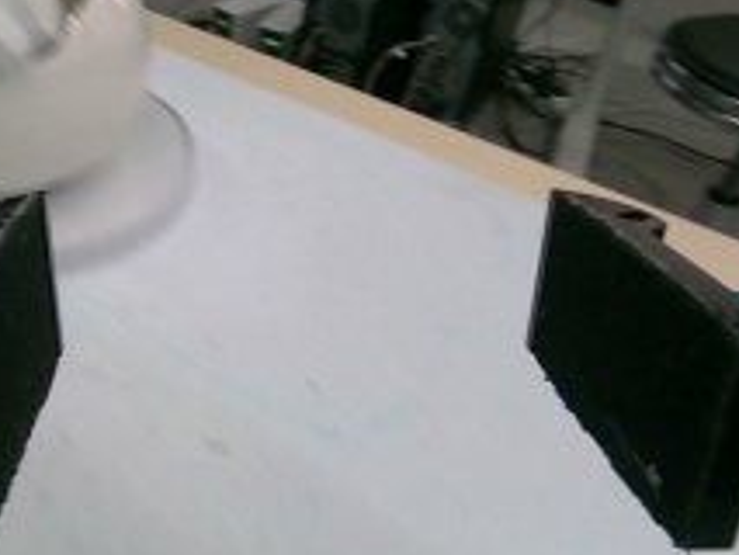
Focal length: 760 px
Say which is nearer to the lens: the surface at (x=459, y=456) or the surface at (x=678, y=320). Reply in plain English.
The surface at (x=678, y=320) is the nearer one.
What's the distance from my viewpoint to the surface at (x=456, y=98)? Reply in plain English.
Depth: 1807 mm.
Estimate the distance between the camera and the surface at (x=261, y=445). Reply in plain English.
About 254 mm.
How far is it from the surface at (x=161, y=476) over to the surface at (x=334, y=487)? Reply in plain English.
That's roughly 57 mm.
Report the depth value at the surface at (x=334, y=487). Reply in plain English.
It's 248 mm away.
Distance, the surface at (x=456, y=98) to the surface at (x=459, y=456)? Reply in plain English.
That's roughly 1618 mm.
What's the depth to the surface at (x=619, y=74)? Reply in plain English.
2285 mm from the camera.
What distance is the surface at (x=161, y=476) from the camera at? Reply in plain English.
Approximately 235 mm.
